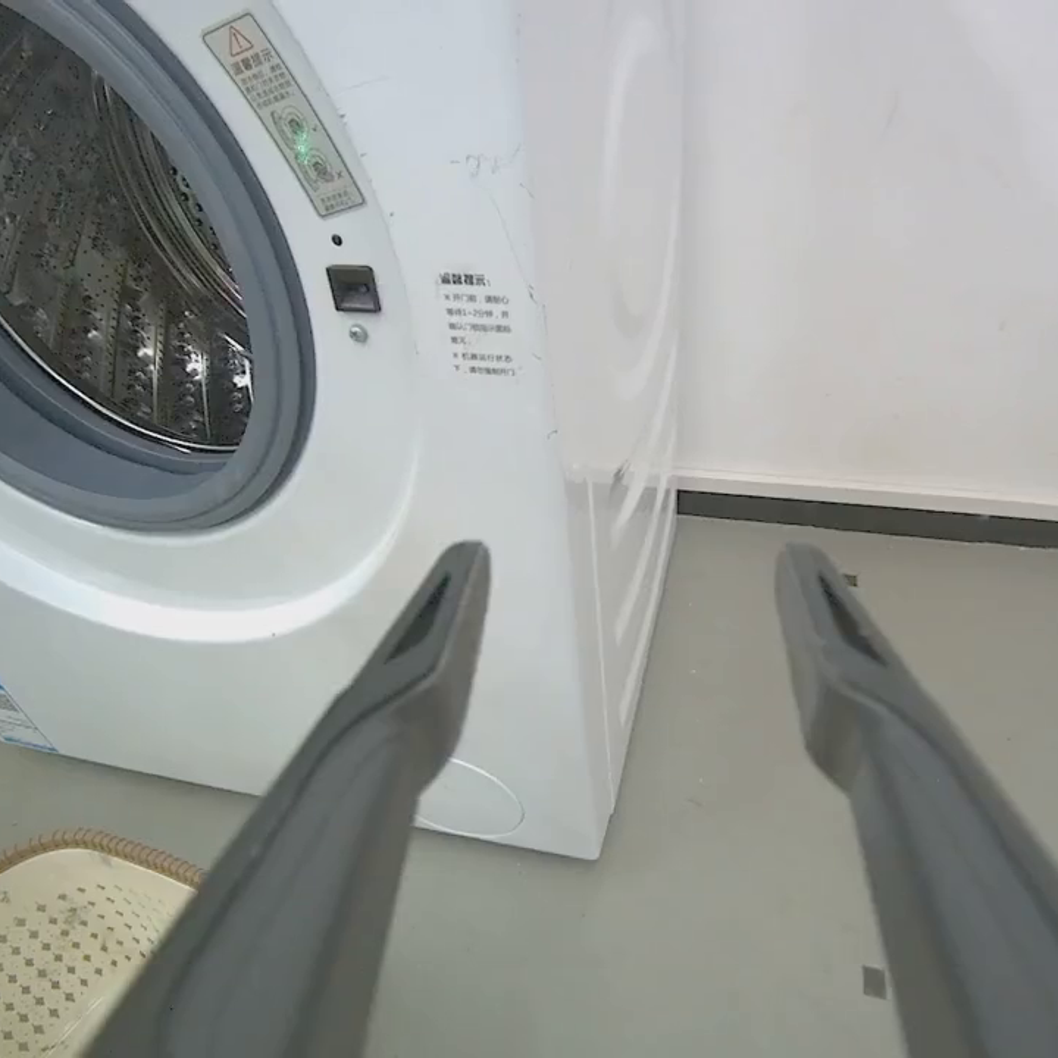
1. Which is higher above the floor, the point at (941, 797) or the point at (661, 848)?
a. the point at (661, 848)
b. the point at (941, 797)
b
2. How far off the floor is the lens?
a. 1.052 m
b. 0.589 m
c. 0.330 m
b
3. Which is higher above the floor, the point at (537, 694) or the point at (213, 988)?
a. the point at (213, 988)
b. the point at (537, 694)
a
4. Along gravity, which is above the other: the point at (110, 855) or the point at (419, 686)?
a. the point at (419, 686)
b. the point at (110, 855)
a
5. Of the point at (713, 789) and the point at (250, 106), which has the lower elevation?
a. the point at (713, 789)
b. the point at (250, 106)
a
